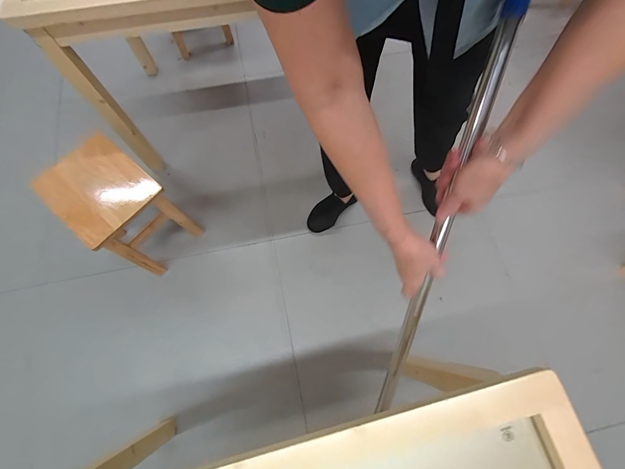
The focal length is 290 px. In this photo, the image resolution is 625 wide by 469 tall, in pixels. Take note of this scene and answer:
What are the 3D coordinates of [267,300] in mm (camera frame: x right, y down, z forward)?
(-157, 232, 1015)

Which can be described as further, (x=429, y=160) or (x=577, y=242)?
(x=577, y=242)

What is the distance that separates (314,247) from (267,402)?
1.700ft

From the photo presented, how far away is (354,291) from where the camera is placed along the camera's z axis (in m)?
1.025

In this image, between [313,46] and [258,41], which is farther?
[258,41]

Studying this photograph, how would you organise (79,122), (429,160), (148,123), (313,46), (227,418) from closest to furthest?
1. (313,46)
2. (227,418)
3. (429,160)
4. (148,123)
5. (79,122)

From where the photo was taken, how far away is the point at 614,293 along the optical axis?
3.630 ft

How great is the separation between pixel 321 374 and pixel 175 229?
2.347 feet

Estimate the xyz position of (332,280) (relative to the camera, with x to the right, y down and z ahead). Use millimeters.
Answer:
(73, 165, 1046)

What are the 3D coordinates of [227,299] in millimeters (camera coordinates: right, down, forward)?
(-291, 224, 992)

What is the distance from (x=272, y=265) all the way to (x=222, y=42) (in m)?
1.064

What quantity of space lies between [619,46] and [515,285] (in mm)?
1228

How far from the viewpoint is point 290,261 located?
1.047 metres

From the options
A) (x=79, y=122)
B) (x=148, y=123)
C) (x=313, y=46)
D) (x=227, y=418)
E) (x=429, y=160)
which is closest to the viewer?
(x=313, y=46)

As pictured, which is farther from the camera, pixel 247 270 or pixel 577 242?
pixel 577 242

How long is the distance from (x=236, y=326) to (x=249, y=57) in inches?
45.08

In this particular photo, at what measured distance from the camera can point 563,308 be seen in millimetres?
1144

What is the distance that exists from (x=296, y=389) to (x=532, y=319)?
991 mm

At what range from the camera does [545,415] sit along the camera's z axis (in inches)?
14.55

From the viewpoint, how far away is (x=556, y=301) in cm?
117.0

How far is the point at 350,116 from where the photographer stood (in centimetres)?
35.5

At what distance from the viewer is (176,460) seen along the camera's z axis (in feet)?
2.694

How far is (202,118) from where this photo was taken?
1.252m
